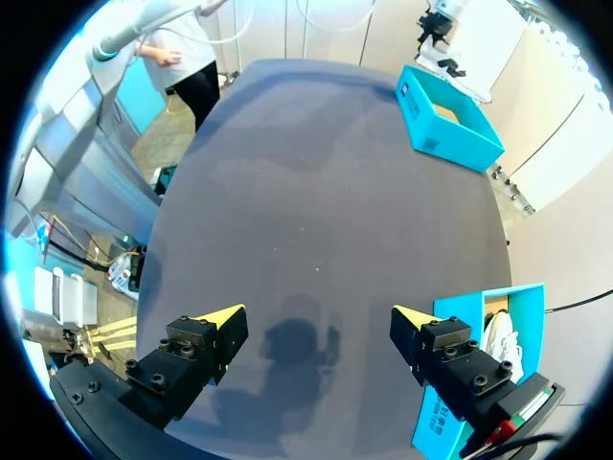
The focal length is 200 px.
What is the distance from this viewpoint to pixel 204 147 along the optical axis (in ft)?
1.475

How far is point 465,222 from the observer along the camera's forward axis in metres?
0.431

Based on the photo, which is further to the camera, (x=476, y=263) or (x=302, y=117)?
(x=302, y=117)

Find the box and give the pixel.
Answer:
(517, 298)

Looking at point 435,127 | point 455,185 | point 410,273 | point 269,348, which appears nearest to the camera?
point 269,348

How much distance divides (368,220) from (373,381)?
324 mm

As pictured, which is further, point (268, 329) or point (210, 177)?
point (210, 177)

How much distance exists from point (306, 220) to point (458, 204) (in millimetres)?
408

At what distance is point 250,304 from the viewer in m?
0.333

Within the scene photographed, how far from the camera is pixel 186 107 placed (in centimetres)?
162.1

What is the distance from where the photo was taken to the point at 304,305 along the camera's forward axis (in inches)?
13.44

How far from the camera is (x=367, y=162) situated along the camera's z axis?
46.3cm

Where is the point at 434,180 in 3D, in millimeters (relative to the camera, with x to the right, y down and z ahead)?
(308, -148, 466)

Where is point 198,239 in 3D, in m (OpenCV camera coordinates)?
(-0.250, 0.007, 0.365)

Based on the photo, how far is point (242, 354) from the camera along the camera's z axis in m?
0.300

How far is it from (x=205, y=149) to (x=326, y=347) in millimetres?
549

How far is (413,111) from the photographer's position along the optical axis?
482mm

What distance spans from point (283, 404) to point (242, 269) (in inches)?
10.70
